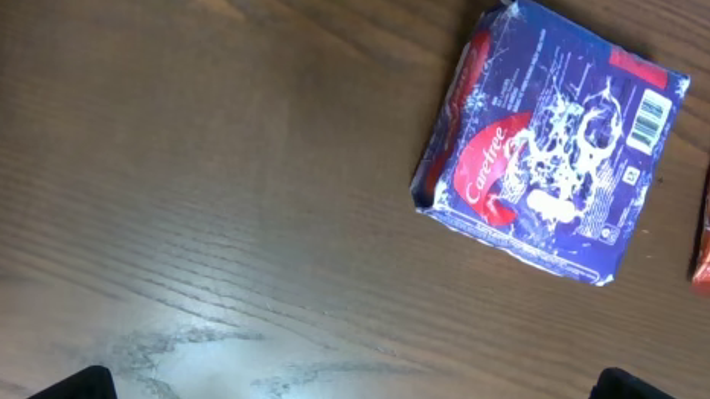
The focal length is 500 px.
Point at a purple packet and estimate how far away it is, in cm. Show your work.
Position in the image: (535, 171)
Edges: (504, 250), (591, 34)
Size in pixels = sqrt((591 - 504)**2 + (250 - 34)**2) = 233 px
Physical size ~ 12.5 cm
Distance = focal length * physical size / size in pixels = 500 * 12.5 / 233 = 26.8 cm
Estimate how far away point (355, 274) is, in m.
0.316
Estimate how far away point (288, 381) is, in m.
0.318
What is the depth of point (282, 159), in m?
0.303
